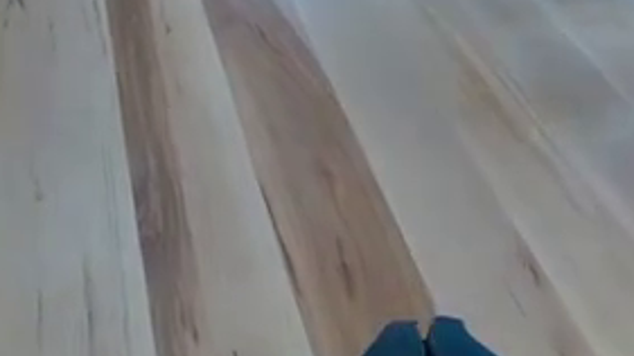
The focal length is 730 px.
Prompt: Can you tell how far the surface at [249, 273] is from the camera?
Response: That's 0.236 metres.

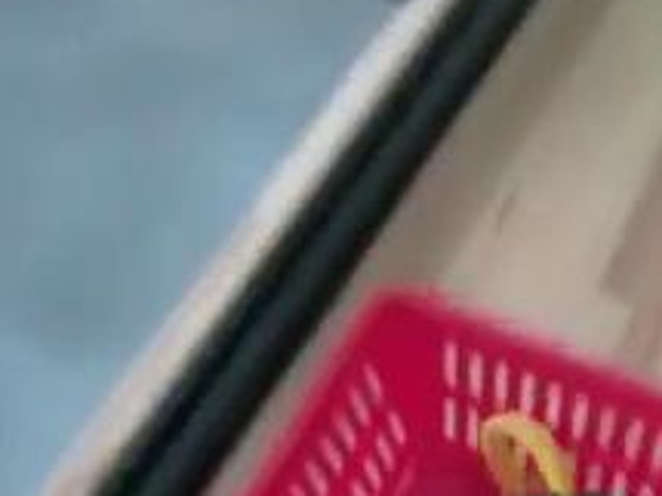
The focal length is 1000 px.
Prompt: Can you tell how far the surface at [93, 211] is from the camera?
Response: That's 1.525 metres.

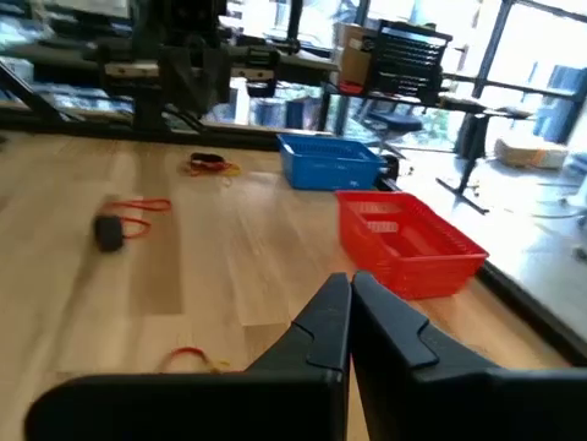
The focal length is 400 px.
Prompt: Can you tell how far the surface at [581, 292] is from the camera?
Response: That's 2.137 metres.

